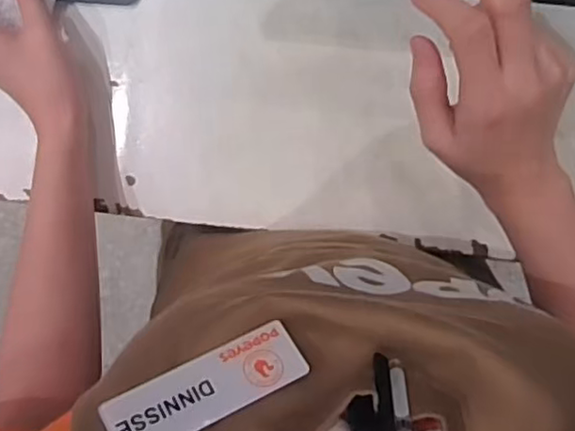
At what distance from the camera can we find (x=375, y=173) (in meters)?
0.507

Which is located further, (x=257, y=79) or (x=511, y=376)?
(x=257, y=79)

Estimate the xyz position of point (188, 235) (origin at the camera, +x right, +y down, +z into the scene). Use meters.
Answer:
(-0.084, 0.017, 0.550)

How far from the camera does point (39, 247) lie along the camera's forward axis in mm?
429

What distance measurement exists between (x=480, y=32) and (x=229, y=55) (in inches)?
8.98

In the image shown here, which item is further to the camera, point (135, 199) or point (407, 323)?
point (135, 199)

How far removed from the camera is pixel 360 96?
50.2 cm

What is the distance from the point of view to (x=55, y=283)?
1.400ft

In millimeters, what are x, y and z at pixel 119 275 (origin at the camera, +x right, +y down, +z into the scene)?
(-355, 126, 1354)

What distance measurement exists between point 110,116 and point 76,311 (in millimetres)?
157

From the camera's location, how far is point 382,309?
246mm

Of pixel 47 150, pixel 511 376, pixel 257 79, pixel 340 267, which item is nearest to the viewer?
pixel 511 376

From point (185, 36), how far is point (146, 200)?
0.128 metres

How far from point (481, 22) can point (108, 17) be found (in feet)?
0.958

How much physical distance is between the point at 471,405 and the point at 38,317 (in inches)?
11.40

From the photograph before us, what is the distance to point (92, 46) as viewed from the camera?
49.4 cm

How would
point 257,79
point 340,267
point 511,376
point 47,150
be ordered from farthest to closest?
point 257,79, point 47,150, point 340,267, point 511,376

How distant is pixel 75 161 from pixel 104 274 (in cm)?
91.4

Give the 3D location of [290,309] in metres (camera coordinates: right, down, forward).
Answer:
(0.001, 0.036, 0.248)

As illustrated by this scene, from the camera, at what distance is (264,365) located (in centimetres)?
23.6

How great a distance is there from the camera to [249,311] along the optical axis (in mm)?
246

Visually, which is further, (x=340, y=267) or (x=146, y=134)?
(x=146, y=134)

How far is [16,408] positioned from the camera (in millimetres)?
392
